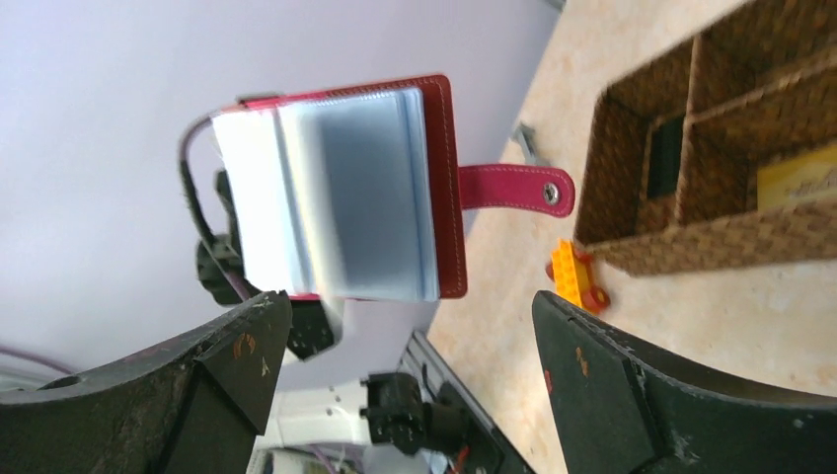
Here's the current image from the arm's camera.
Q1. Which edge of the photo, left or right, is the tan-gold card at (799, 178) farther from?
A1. left

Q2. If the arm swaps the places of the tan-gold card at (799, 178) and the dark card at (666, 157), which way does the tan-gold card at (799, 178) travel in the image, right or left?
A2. left

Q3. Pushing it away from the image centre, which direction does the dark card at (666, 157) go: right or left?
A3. right

